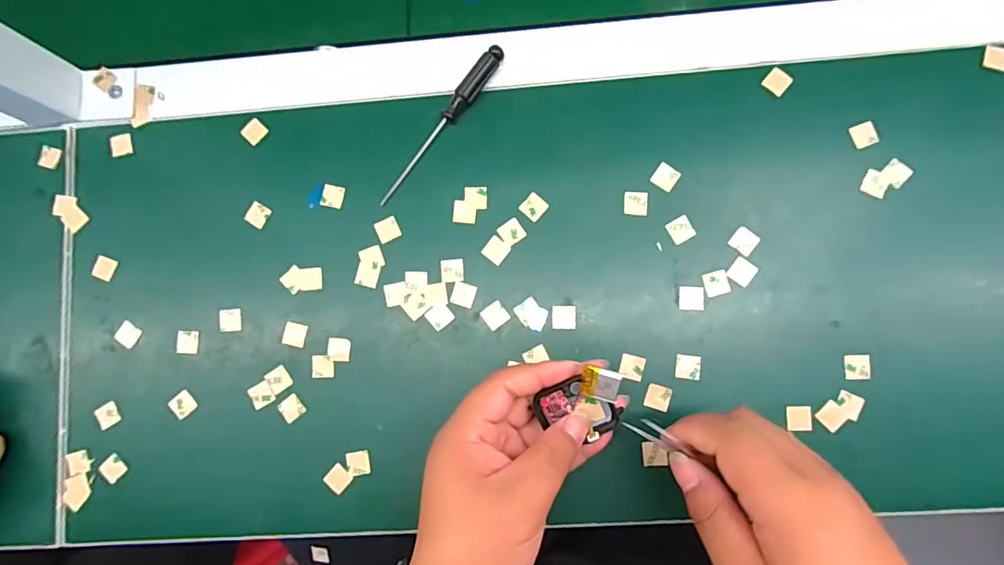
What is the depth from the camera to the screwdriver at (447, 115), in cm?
34.3
